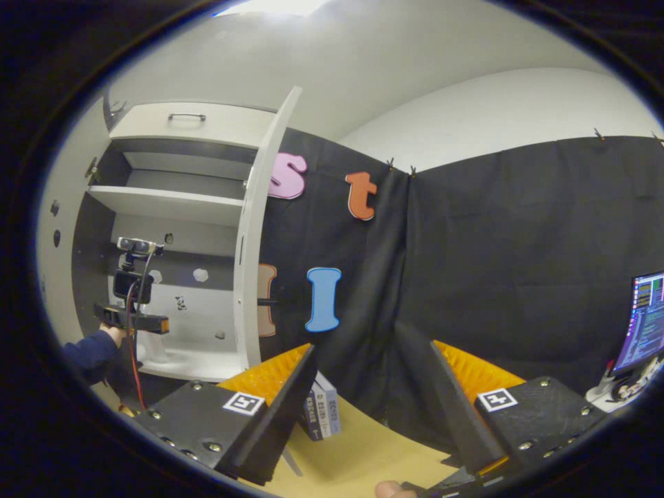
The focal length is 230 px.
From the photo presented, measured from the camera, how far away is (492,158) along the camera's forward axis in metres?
0.708

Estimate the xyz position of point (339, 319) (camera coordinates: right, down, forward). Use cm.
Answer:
(2.9, 36.0, 95.5)

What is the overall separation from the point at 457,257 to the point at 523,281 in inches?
12.13

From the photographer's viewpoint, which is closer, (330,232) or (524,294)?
(524,294)

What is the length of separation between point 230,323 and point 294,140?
2.878ft

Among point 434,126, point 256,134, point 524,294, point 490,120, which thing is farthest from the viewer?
point 434,126

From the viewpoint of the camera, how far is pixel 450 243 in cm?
84.9

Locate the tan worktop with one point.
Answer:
(355,456)

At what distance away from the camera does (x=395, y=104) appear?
1.490m

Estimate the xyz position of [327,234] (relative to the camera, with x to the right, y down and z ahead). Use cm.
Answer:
(-2.0, -6.8, 93.8)

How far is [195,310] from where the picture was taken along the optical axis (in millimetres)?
599

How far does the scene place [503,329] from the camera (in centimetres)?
57.0

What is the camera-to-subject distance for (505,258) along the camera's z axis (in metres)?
0.626

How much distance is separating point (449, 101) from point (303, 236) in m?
1.436

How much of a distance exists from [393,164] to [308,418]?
158.5 centimetres

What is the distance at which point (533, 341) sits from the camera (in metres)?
0.451

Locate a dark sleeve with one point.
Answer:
[90, 355]

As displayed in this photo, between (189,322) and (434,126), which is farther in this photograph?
(434,126)

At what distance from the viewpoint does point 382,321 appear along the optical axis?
1.014m
